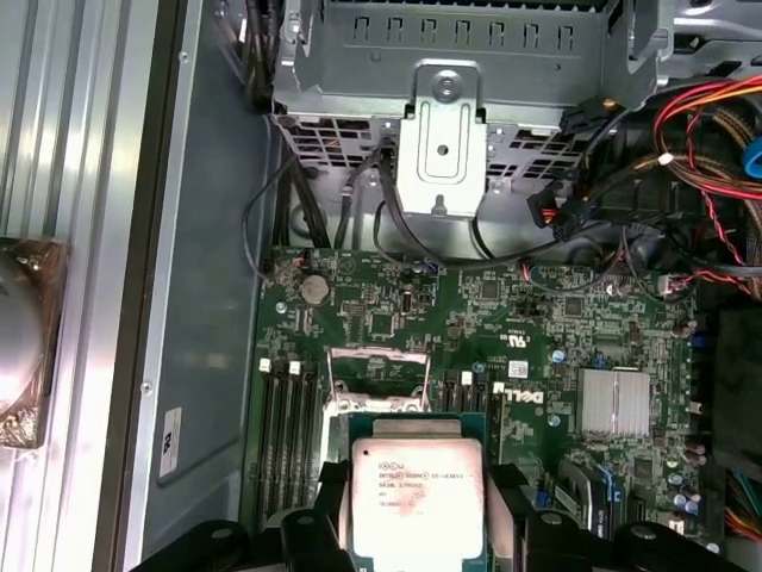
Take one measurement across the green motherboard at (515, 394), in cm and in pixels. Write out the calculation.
Actual size: about 30.1 cm
Opposite edges: (253, 388), (690, 398)
Size in pixels = sqrt((690 - 253)^2 + (398 - 388)^2) = 437 px
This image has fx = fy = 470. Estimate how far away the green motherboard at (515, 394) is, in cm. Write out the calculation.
Depth = focal length * actual size / size in pixels = 470 * 30.1 / 437 = 32.4 cm
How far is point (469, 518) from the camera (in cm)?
14.5
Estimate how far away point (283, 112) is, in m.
0.269
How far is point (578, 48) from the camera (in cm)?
25.8
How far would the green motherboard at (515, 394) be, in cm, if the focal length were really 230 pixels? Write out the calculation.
Depth = focal length * actual size / size in pixels = 230 * 30.1 / 437 = 15.8 cm
